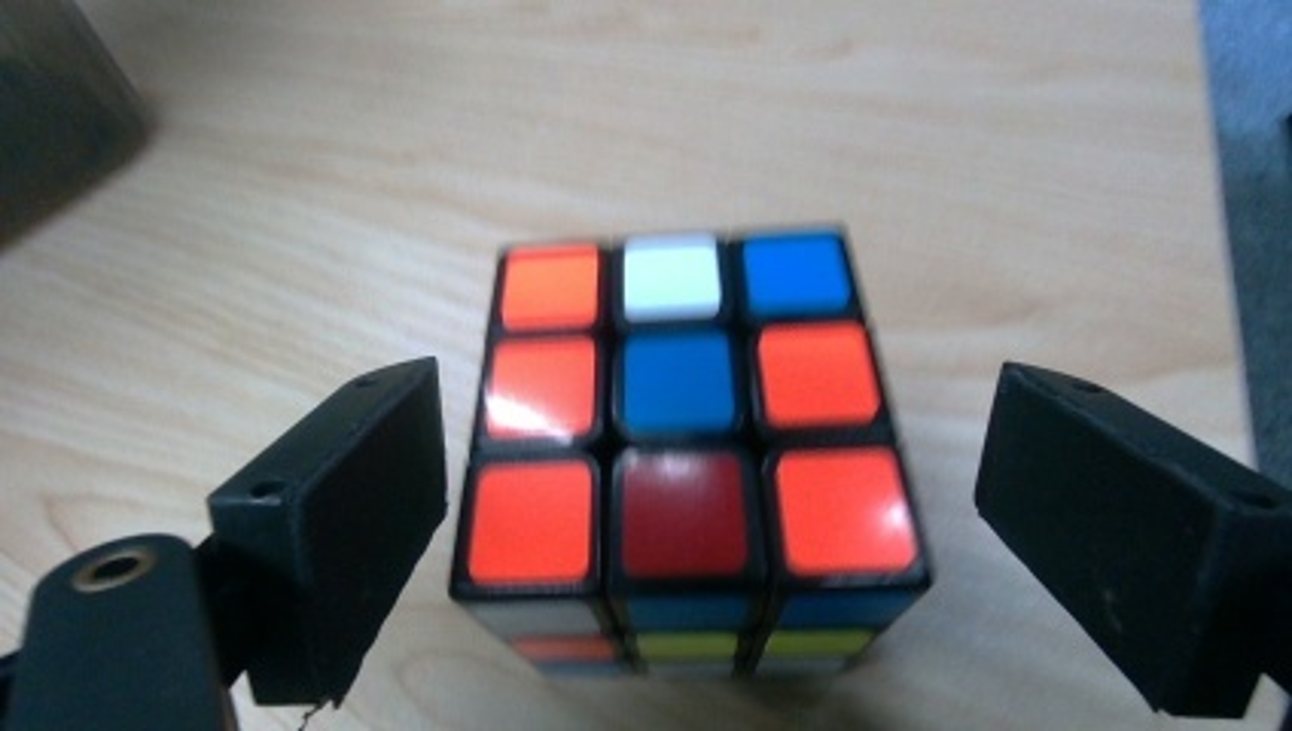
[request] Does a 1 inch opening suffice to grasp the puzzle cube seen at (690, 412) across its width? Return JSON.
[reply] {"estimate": false}
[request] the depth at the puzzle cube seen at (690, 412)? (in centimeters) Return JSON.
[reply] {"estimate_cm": 8.7}
